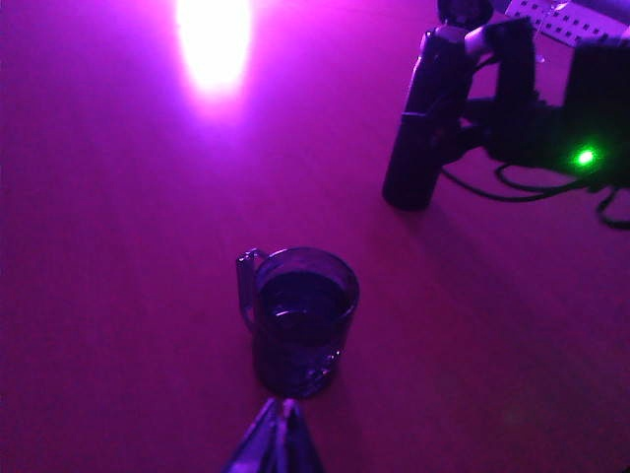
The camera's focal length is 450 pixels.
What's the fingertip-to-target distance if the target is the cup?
25.1 cm.
